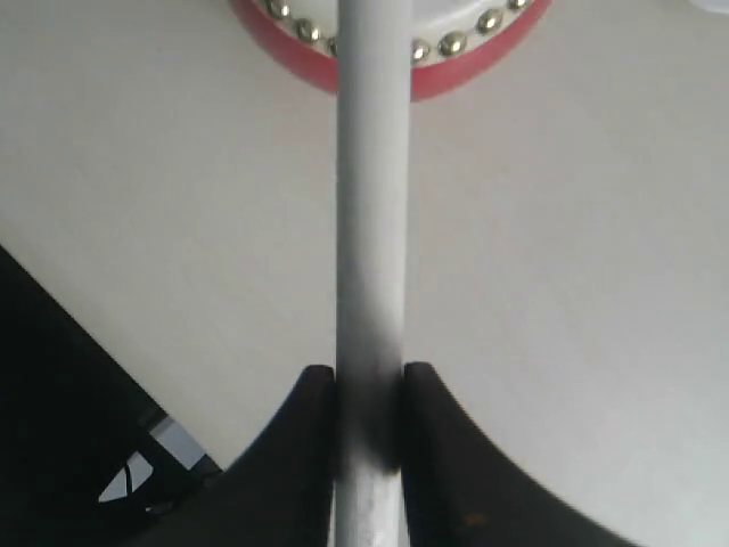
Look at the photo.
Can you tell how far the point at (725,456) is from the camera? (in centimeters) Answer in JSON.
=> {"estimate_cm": 31.8}
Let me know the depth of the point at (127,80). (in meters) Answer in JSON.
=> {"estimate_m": 0.281}
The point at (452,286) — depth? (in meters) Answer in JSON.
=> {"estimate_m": 0.301}
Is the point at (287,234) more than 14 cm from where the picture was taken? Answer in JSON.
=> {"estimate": true}
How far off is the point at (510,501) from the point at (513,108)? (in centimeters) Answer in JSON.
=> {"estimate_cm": 24.3}
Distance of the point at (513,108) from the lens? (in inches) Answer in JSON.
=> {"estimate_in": 11.1}
